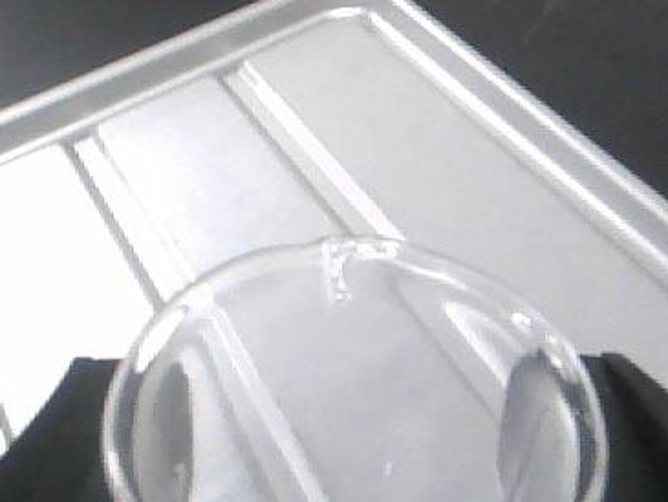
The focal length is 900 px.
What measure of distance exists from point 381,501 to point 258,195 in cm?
8.3

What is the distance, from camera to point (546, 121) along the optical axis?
21.7 cm

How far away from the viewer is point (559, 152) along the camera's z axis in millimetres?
210

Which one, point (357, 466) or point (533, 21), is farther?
point (533, 21)

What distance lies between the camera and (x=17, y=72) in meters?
0.266

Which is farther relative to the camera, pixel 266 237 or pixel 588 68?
pixel 588 68

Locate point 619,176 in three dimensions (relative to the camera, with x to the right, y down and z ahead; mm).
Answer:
(65, -17, 204)

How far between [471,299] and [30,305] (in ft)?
0.406

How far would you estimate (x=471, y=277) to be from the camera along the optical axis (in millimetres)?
115

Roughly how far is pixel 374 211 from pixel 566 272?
0.046 m

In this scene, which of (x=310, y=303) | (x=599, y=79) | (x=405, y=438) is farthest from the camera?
(x=599, y=79)

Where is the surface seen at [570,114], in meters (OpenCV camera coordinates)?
(0.060, -0.035, 0.228)

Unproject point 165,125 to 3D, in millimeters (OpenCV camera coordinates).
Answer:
(-45, -33, 239)

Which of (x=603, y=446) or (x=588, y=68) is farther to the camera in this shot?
(x=588, y=68)

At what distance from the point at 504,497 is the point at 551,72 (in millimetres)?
150

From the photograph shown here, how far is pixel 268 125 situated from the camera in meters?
0.235

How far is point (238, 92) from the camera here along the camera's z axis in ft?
0.804

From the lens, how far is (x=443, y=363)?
5.05 inches

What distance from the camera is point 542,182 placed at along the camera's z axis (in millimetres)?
206

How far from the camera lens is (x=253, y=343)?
11.5 centimetres

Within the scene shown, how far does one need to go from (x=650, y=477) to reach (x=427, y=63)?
16.4 cm

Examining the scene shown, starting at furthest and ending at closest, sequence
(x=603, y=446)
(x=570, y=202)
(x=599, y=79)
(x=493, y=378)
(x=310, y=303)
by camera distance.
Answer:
(x=599, y=79), (x=570, y=202), (x=493, y=378), (x=310, y=303), (x=603, y=446)

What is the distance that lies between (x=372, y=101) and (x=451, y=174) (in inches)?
1.35
